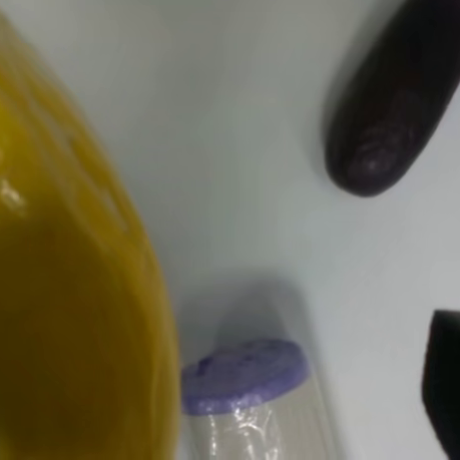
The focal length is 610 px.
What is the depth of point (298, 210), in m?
0.306
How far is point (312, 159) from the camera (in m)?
0.302
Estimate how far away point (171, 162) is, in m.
0.303
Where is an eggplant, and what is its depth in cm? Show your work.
Pixel: (404, 90)
Opposite edges: (369, 53), (451, 96)
Apparent size = √((451 - 369)² + (96 - 53)²) = 93 px
Physical size ≈ 4.3 cm
Depth = focal length · physical size / apparent size = 610 · 4.3 / 93 = 28.2 cm
